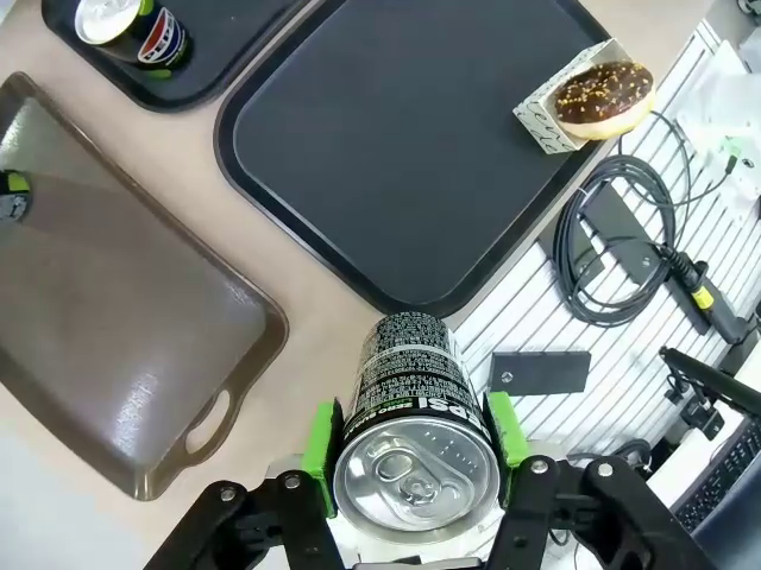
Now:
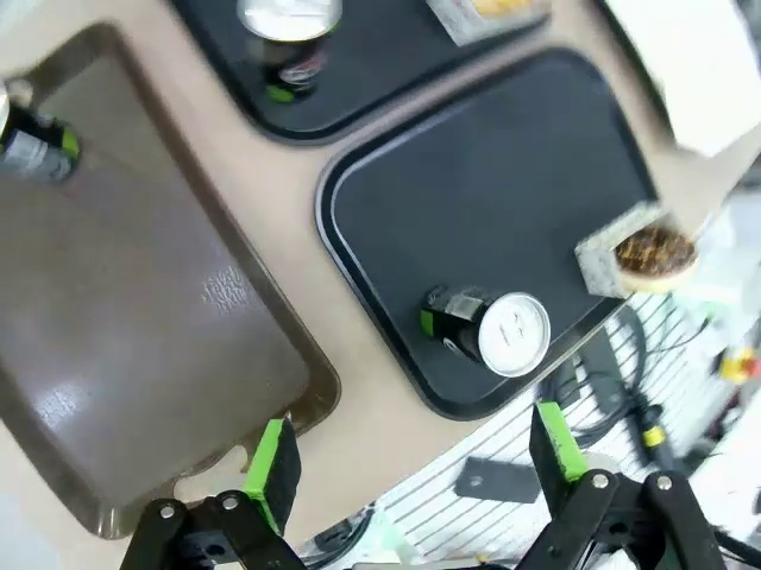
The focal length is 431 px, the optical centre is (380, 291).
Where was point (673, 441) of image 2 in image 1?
[732, 299]
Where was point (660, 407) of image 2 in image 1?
[706, 264]
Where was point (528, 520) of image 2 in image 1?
[585, 408]
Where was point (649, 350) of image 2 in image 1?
[677, 203]
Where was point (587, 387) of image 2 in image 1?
[610, 256]
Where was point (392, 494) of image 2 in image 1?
hidden
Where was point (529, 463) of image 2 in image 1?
[567, 349]
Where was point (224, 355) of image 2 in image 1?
[189, 313]
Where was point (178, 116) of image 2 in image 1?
[93, 127]
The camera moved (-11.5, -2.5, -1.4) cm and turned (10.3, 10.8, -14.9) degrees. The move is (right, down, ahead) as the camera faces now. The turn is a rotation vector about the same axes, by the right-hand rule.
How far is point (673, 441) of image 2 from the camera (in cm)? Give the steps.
Match in image 1: (732, 299)
Lens distortion: too large to triangulate
Depth ~ 69.7 cm
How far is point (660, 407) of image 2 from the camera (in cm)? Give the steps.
Match in image 1: (706, 264)
Lens distortion: too large to triangulate
Depth ~ 62.4 cm
